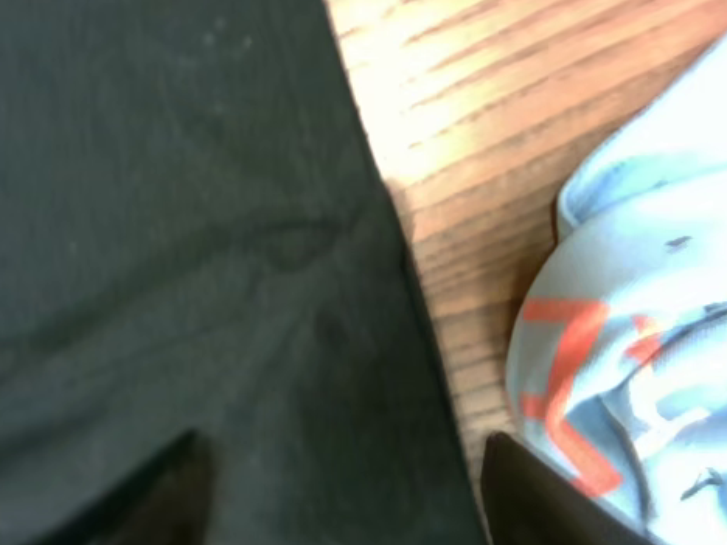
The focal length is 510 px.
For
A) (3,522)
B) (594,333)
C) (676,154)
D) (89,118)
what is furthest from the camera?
(3,522)

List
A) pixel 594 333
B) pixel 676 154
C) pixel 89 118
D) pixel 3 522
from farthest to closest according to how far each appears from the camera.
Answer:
pixel 3 522 → pixel 89 118 → pixel 676 154 → pixel 594 333

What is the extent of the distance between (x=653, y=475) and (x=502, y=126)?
0.347 ft

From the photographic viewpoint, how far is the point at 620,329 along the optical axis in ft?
0.409

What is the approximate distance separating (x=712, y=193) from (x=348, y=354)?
0.119 metres

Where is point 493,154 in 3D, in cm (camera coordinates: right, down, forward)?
(4.2, -3.8, 16.4)

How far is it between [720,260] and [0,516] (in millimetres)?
276

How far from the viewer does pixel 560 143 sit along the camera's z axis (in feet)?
0.528

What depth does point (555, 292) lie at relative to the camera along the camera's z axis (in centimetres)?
14.1

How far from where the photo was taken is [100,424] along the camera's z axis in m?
0.194

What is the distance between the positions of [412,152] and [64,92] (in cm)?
12.6

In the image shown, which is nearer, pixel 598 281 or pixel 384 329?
pixel 598 281

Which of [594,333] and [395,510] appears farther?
[395,510]

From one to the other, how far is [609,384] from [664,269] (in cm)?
3.2

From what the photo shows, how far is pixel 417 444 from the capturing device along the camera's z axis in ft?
0.598

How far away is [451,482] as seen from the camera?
18.3 centimetres

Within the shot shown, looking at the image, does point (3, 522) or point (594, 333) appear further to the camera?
point (3, 522)

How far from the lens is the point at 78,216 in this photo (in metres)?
0.182

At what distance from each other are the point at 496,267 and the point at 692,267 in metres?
0.057

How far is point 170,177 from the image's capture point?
176mm

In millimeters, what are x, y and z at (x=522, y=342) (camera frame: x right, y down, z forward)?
(46, 20, 149)

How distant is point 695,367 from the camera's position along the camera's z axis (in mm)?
120

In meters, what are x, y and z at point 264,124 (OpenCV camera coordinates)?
(-0.034, -0.050, 0.170)
